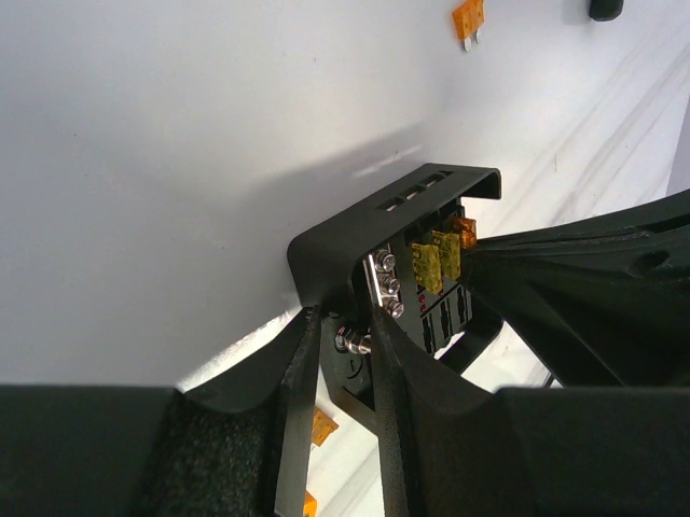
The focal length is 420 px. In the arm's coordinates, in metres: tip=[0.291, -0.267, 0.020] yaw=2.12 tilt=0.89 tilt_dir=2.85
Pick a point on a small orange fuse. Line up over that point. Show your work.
Small orange fuse: at (468, 16)
Spot straight below the gripper: (327, 311)
Error right in the picture ≈ 0.088 m
Error up in the picture ≈ 0.106 m
Picture right, in the arm's axes = (cos(yaw), sin(yaw)) = (cos(2.12), sin(2.12)) = (-0.522, 0.853)
Picture up, in the arm's axes = (-sin(yaw), cos(yaw)) = (-0.853, -0.522)
Move = error right × picture right + error up × picture up = 0.088 × (-0.522, 0.853) + 0.106 × (-0.853, -0.522) = (-0.136, 0.020) m
New position = tip + move = (0.291, -0.267) + (-0.136, 0.020) = (0.155, -0.247) m
Length of the move = √((-0.136)² + 0.020²) = 0.137 m
Lined up to begin with (within 0.02 m)? 0.137 ≥ 0.02, so no
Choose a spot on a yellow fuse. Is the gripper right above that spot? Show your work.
Yellow fuse: at (425, 253)
Spot straight below the gripper: (327, 311)
Error right in the picture ≈ 0.032 m
Error up in the picture ≈ 0.018 m
Picture right, in the arm's axes = (cos(yaw), sin(yaw)) = (cos(2.12), sin(2.12)) = (-0.522, 0.853)
Picture up, in the arm's axes = (-sin(yaw), cos(yaw)) = (-0.853, -0.522)
Move = error right × picture right + error up × picture up = 0.032 × (-0.522, 0.853) + 0.018 × (-0.853, -0.522) = (-0.032, 0.018) m
New position = tip + move = (0.291, -0.267) + (-0.032, 0.018) = (0.259, -0.249) m
Length of the move = √((-0.032)² + 0.018²) = 0.037 m
Lined up (within 0.02 m)? 0.037 ≥ 0.02, so no
